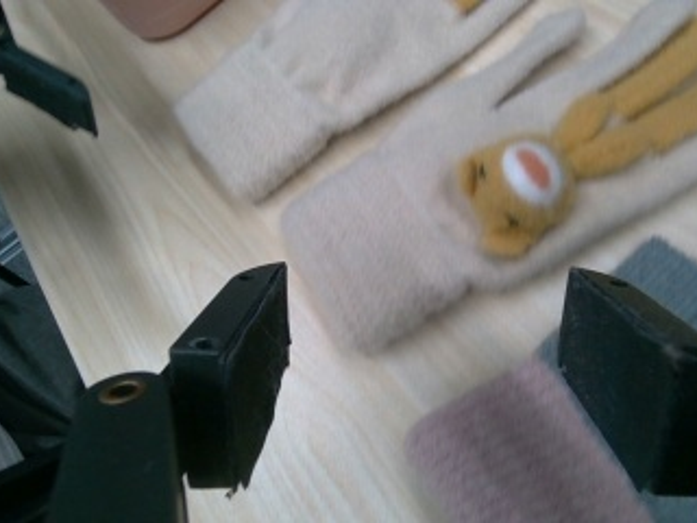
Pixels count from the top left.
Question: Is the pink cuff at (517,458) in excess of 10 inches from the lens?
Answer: Nope

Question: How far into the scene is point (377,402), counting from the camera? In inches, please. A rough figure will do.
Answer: 7

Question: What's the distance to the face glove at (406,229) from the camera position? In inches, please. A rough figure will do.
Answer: 7

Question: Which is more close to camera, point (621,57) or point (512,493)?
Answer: point (512,493)

